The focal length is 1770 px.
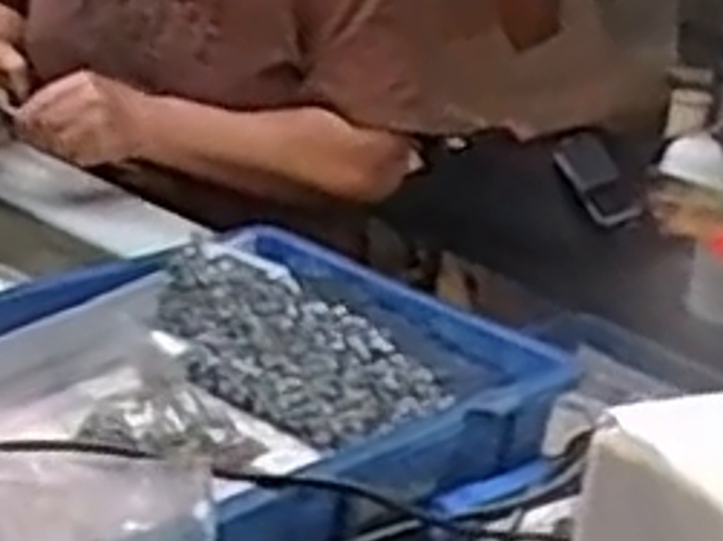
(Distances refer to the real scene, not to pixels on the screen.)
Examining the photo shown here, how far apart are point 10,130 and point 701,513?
0.79 metres

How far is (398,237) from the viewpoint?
1.89m

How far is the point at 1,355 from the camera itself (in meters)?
1.03

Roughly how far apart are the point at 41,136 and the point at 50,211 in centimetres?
5.8

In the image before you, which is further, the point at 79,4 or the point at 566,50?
the point at 566,50

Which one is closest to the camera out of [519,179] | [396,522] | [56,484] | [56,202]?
[56,484]

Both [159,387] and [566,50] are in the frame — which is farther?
[566,50]

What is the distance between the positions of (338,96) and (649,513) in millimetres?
718

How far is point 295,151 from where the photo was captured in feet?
4.57

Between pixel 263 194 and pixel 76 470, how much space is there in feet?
2.14

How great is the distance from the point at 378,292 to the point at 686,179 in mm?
857

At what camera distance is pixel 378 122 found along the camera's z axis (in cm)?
141.2

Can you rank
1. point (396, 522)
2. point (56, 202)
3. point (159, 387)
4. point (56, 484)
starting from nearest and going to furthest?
point (56, 484) < point (396, 522) < point (159, 387) < point (56, 202)

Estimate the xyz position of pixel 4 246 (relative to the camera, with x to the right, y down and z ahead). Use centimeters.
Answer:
(-26.9, -1.8, 132.7)

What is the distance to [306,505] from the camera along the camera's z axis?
0.90 metres

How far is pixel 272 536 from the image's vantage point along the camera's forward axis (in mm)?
897

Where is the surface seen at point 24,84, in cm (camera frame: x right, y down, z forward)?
(-26.8, -14.8, 140.1)

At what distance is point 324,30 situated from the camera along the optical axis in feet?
4.49

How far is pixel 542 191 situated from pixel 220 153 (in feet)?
1.76

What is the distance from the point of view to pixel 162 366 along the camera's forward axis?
1.02 meters

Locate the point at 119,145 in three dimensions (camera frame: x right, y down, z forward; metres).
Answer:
(-0.188, -0.097, 1.369)

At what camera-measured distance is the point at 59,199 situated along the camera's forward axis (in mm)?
1386

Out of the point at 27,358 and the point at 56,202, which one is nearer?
the point at 27,358
